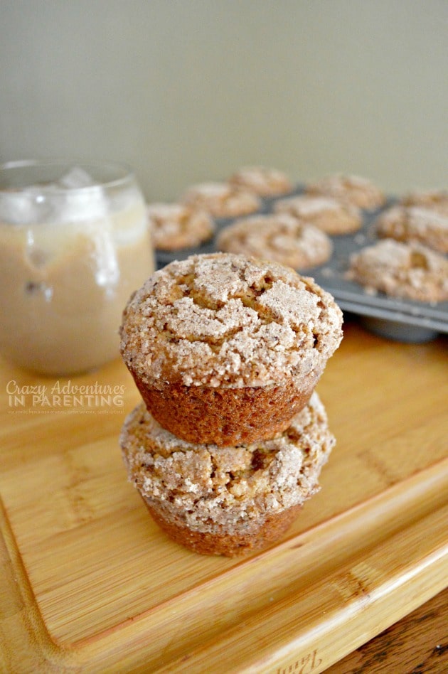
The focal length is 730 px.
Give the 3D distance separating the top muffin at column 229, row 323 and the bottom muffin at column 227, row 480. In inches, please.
approx. 2.2 in

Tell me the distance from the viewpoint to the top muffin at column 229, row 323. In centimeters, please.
approx. 24.3 cm

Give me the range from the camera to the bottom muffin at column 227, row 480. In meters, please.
approx. 0.253 m

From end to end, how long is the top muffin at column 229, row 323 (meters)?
approx. 0.073 m

